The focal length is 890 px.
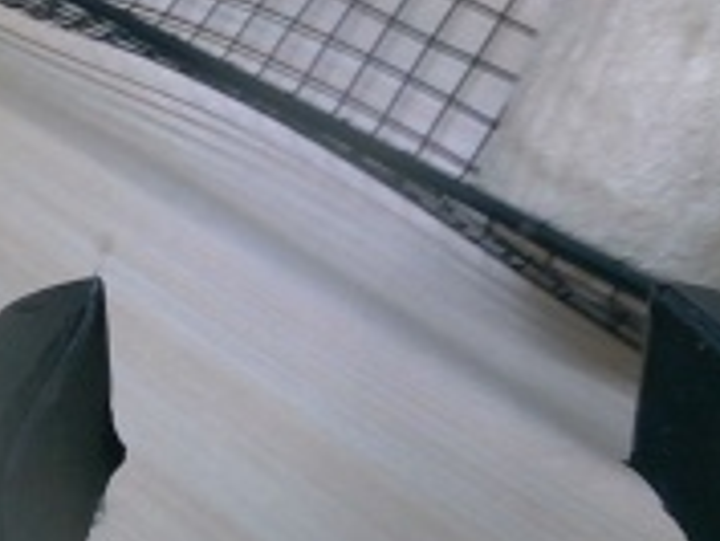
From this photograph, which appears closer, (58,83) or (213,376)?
(213,376)

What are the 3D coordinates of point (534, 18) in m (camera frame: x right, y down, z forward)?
(0.044, -0.065, 0.231)

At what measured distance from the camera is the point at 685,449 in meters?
0.094

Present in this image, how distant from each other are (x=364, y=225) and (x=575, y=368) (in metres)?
0.063

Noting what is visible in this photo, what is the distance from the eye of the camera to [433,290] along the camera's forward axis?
222 millimetres

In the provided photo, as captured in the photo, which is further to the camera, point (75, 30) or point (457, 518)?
point (75, 30)

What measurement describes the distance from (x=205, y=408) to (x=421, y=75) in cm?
10.5

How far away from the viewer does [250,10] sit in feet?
0.843

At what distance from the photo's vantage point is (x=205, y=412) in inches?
9.04

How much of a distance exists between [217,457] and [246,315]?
0.038 m

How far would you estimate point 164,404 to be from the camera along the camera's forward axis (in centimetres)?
23.3

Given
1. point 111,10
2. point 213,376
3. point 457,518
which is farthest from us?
point 213,376

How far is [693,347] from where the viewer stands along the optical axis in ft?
0.301

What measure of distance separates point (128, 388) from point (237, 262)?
0.150ft

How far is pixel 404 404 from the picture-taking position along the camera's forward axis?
8.52 inches

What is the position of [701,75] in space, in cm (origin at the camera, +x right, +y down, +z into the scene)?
(5.8, -3.3, 15.6)

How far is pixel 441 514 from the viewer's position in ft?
0.682

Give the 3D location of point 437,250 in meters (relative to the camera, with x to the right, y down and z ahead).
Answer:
(0.019, -0.005, 0.224)

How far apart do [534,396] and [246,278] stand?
3.18 inches

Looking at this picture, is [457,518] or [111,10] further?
[457,518]

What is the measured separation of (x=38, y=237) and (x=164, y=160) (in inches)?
1.78

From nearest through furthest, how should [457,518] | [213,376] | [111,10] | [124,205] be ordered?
[111,10] → [457,518] → [213,376] → [124,205]

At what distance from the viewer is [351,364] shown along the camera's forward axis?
0.730 feet
